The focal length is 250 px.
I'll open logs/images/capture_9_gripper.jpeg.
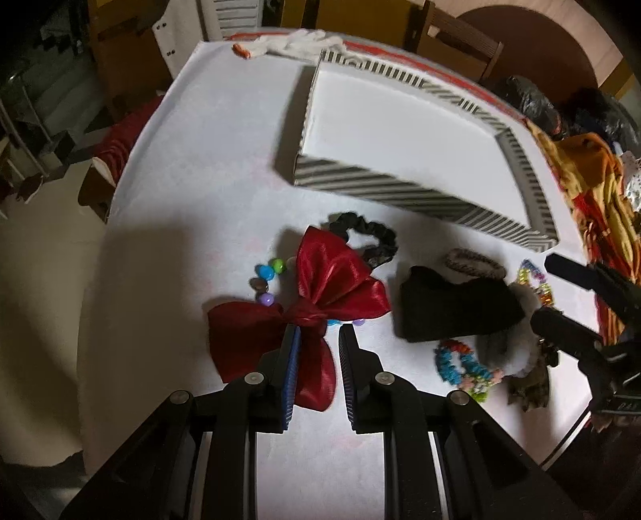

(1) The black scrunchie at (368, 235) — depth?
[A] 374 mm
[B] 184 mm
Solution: B
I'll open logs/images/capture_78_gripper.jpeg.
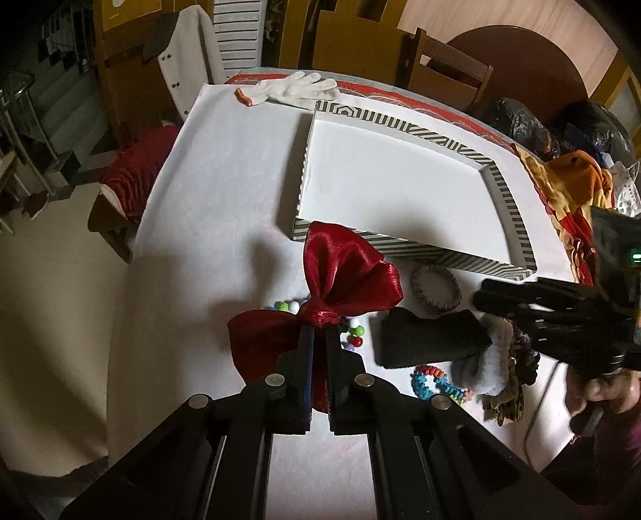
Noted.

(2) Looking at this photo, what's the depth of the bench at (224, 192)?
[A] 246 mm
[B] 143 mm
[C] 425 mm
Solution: A
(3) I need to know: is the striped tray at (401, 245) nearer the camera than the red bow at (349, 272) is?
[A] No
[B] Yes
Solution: A
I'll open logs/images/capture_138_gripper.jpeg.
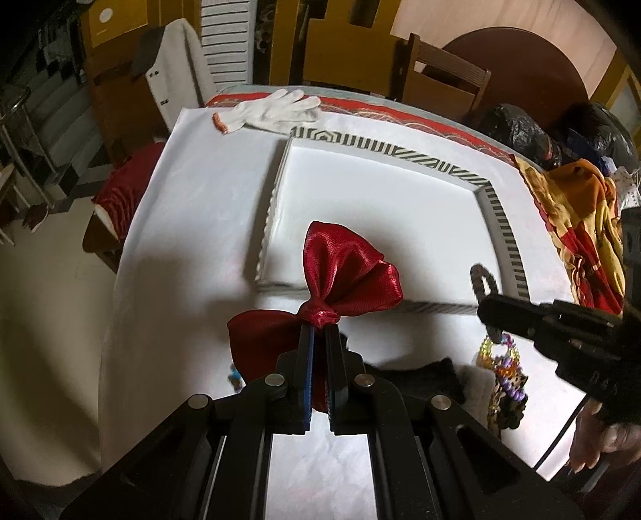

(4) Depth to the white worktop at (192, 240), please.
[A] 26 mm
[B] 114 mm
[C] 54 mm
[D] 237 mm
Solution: D
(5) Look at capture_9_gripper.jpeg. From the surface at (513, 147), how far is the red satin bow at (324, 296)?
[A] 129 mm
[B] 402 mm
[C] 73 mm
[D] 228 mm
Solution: B
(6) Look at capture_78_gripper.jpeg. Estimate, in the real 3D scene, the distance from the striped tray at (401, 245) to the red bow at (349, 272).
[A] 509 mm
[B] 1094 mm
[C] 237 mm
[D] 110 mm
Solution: D
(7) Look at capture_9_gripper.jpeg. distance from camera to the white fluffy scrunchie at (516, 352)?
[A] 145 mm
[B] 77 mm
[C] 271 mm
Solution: A
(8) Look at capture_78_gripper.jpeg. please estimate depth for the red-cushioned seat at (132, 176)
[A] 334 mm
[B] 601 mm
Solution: B
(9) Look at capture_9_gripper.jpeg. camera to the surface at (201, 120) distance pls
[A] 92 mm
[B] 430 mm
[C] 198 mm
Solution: C
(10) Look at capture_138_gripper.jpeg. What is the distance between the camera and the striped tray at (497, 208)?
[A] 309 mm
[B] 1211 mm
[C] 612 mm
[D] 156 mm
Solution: A
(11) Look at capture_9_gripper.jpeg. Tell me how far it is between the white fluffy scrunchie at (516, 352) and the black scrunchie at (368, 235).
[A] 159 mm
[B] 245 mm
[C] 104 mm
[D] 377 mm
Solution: A
